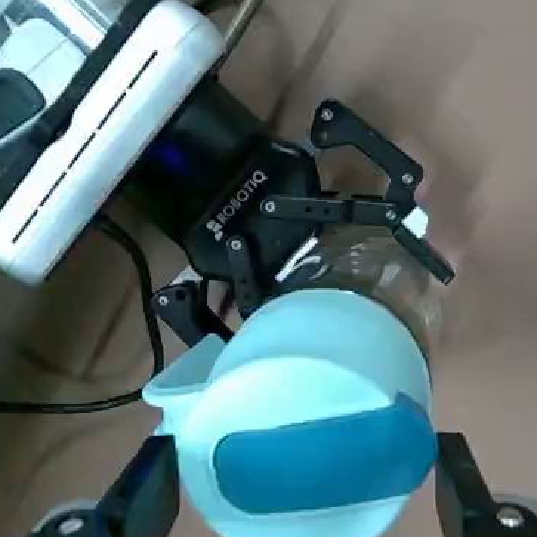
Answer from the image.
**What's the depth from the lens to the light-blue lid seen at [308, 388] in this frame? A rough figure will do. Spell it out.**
one hundred thirty-four millimetres

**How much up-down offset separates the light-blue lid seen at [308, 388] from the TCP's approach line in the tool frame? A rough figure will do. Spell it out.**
up by twenty-five millimetres

